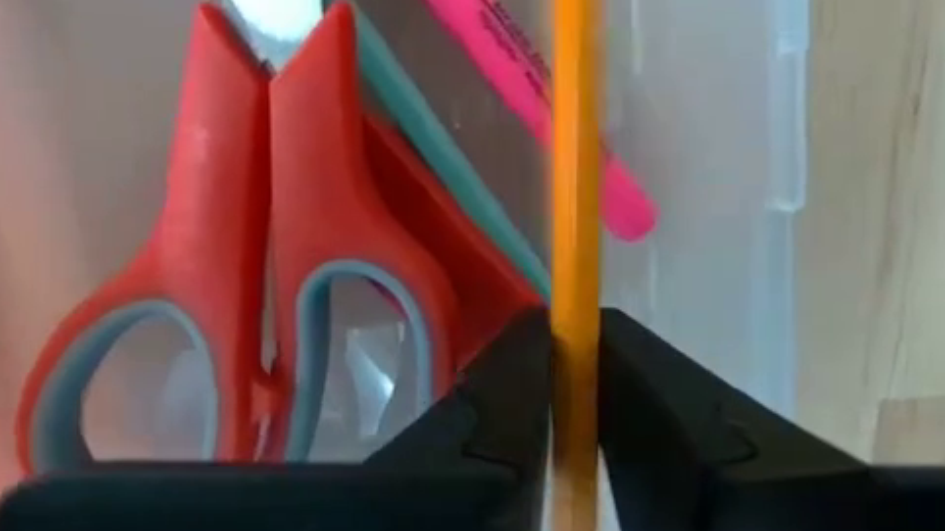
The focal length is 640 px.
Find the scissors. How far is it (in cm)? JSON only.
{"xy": [295, 171], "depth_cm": 9.2}
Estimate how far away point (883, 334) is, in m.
0.147
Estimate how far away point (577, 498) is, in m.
0.095
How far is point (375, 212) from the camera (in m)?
0.092
